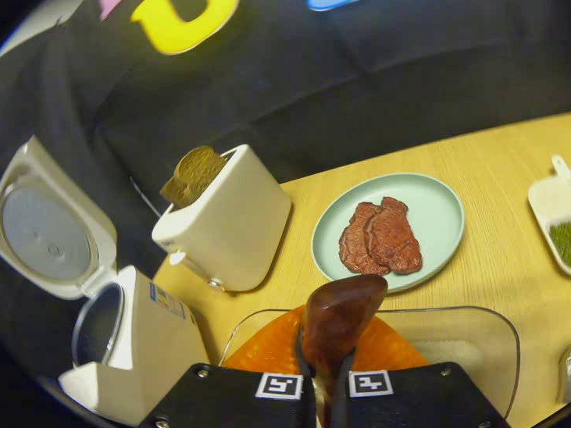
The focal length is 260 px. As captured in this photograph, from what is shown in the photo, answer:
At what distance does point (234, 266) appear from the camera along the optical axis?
1.134ft

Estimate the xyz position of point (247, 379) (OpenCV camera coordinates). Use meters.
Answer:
(-0.016, 0.064, 0.069)

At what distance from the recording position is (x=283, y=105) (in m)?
0.471

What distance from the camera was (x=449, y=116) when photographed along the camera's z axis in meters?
0.361

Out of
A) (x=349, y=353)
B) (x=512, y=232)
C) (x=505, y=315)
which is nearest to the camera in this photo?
(x=349, y=353)

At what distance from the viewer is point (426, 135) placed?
0.410m

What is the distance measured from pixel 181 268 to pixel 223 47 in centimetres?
56.9

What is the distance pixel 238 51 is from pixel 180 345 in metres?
0.576

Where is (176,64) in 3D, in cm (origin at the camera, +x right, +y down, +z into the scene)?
(-28.4, -39.7, 46.4)

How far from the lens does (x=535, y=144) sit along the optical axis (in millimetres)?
242

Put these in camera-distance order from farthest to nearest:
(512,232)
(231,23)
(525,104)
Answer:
1. (231,23)
2. (525,104)
3. (512,232)

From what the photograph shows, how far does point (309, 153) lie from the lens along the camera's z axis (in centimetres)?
53.8

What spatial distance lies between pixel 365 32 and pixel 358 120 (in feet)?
0.662

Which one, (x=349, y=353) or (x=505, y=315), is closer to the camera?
(x=349, y=353)

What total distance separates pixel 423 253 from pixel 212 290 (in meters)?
0.365

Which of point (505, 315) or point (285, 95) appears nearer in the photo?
point (505, 315)

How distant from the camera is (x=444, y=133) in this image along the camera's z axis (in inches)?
15.36

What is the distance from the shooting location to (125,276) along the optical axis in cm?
27.4

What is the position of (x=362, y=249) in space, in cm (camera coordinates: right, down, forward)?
(9.9, 5.4, 31.3)

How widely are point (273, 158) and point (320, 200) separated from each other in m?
0.187

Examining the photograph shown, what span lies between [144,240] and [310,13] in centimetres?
90.9

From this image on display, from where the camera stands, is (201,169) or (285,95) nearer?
(201,169)

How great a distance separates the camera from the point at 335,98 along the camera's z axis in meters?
0.426
